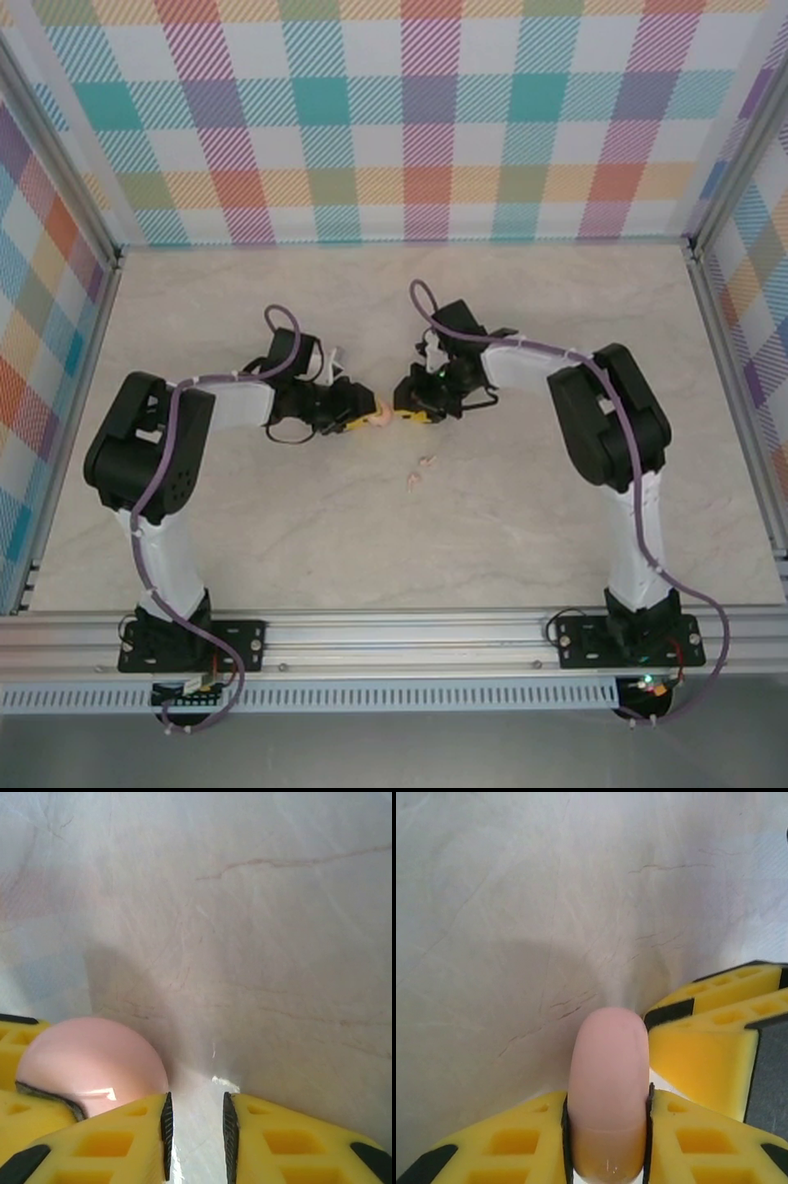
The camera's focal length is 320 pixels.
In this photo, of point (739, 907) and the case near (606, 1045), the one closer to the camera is the case near (606, 1045).
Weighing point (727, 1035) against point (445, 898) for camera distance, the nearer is point (445, 898).
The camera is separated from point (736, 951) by 8.4 inches.
